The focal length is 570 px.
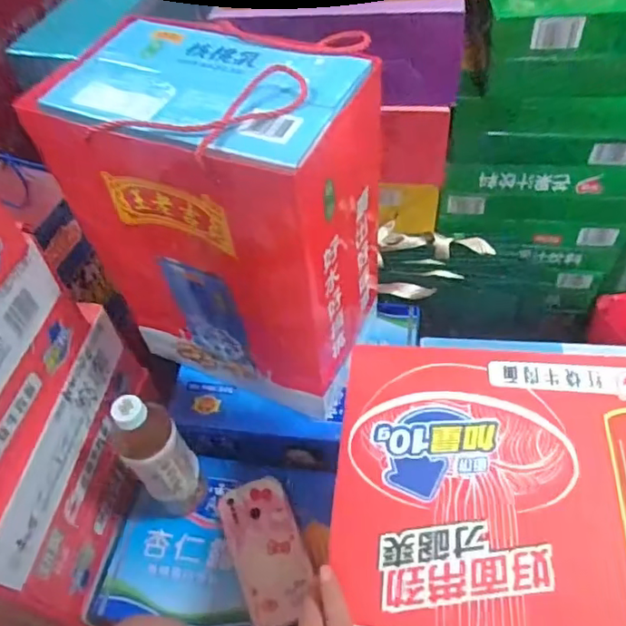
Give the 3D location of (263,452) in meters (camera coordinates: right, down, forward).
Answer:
(-0.066, 0.185, 0.752)

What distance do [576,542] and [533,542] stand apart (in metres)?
0.031

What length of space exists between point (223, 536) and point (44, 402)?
25.9 cm

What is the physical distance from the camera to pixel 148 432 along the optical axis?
1.899 ft

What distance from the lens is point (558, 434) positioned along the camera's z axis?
47.3 cm

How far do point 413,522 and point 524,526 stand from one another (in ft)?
0.277

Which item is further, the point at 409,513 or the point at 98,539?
the point at 98,539

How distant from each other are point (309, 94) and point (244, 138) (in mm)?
70

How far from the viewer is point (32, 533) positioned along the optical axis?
54.8 cm

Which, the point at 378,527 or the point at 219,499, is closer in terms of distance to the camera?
the point at 378,527

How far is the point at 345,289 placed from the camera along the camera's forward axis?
1.963ft

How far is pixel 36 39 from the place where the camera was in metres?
0.801

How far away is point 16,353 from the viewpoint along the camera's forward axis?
530 millimetres

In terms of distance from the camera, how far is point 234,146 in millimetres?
428

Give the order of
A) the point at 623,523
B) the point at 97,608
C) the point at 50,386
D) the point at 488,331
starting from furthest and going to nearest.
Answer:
the point at 488,331
the point at 97,608
the point at 50,386
the point at 623,523

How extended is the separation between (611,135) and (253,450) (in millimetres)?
587

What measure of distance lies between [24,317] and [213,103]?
267 millimetres

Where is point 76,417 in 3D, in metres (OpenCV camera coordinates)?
(-0.256, 0.114, 0.617)

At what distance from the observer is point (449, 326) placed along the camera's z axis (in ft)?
2.708

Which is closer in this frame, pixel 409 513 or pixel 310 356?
pixel 409 513

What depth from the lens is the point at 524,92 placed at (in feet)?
2.121

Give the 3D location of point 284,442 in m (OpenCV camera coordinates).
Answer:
(-0.038, 0.173, 0.757)

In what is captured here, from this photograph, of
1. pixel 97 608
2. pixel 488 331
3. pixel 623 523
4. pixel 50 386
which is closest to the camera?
pixel 623 523
